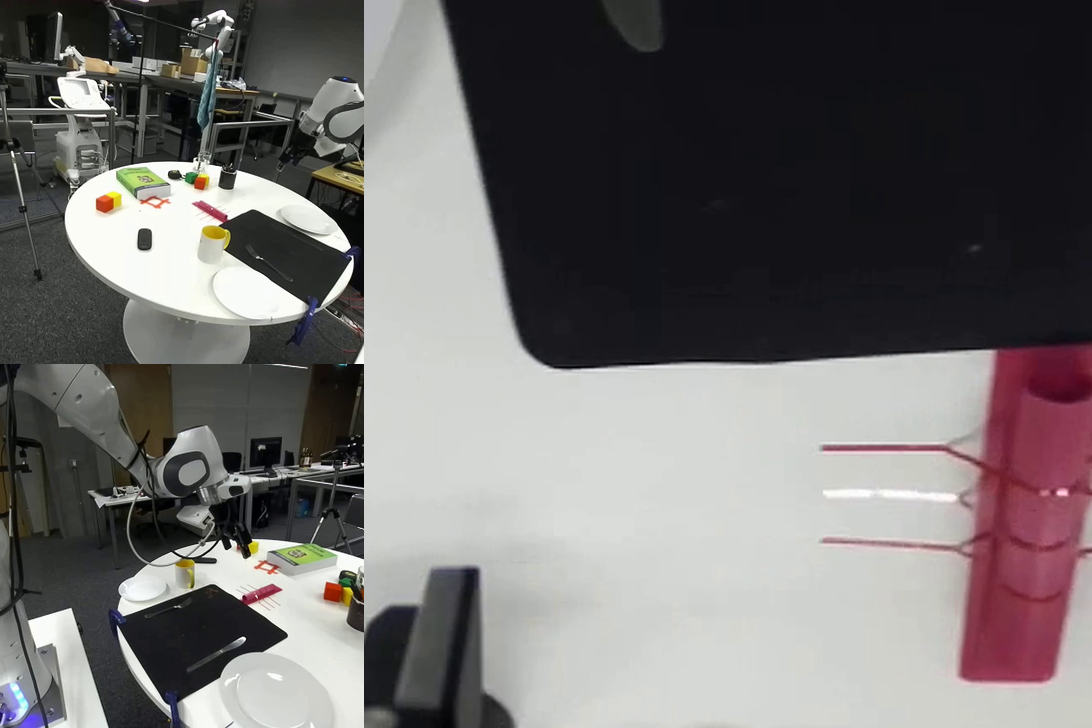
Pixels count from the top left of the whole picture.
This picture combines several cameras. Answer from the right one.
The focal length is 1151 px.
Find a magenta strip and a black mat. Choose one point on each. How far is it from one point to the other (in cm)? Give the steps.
Magenta strip: pixel (1018, 638), depth ≈ 50.2 cm
Black mat: pixel (935, 200), depth ≈ 40.2 cm
Offset across the image ≈ 18.1 cm
Depth offset = 50.2 - 40.2 = 10.0 cm
Distance = √(offset across the image² + depth offset²) = √(18.1² + 10.0²) = 20.7 cm
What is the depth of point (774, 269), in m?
0.43
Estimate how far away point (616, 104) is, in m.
0.40
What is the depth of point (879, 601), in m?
0.53
